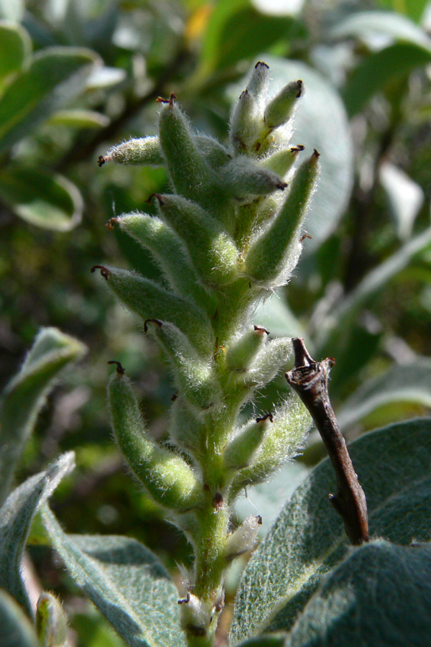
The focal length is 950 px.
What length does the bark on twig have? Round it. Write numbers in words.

One centimetre.

